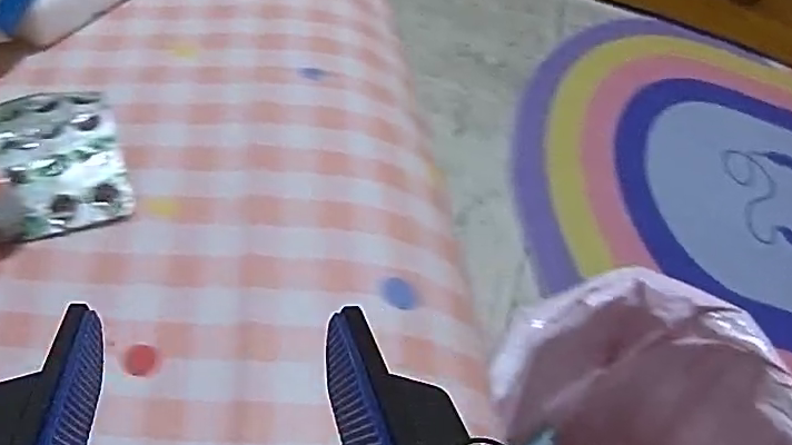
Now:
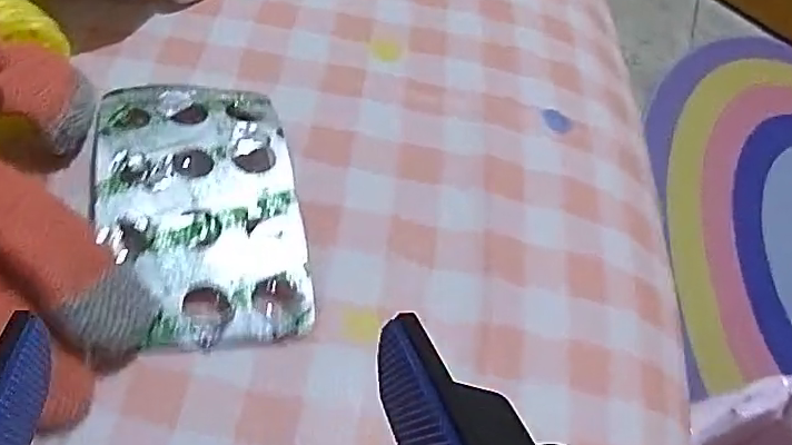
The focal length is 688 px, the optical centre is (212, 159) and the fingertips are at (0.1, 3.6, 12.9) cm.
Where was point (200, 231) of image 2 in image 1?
[56, 166]
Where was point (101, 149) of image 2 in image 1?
out of view
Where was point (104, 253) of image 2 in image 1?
out of view
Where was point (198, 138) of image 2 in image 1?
[53, 118]
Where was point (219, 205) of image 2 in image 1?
[67, 150]
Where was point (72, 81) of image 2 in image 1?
out of view
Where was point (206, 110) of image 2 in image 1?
[58, 103]
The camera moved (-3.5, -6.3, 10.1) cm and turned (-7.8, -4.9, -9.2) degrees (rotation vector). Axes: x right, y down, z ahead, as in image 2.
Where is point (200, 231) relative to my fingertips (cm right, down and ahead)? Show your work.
In image 1: (56, 166)
Lens distortion: small
Corrected for the turn = (56, 166) rotated by (7.8, 4.9, 9.2) degrees = (124, 53)
Parallax in y = 53 - 231 = -178 px
Pixels from centre = 53 - 159 = -106 px
Depth = (focal length * move down - pixels from centre * move ahead) / parallax = (688 * (-6.3) - (-106) * 10.1) / (-178) = (-4334.4 - (-1070.6)) / (-178) = -3263.8 / (-178) = 18.3 cm
Right of the camera = (x - centre x) * depth / focal length = (200 - 212) * 18.3 / 688 = -0.3 cm
Down from the camera = (y - centre y) * depth / focal length = (231 - 159) * 18.3 / 688 = 1.9 cm
Offset = (right, down, depth) - fingertips = (-0.3, 1.9, 18.3) - (0.1, 3.6, 12.9) = (-0.4, -1.7, 5.4) cm
Between the fingers? no
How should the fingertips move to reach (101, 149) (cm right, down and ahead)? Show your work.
In image 1: out of view, so can't triangulate
Depth by eye ≈ 20.0 cm
Right of the camera = (x - centre x) * depth / focal length = (101 - 212) * 20.0 / 688 = -3.2 cm
Down from the camera = (y - centre y) * depth / focal length = (149 - 159) * 20.0 / 688 = -0.3 cm
Offset = (right, down, depth) - fingertips = (-3.2, -0.3, 20.0) - (0.1, 3.6, 12.9) = (-3.3, -3.9, 7.1) cm
Between the fingers? no
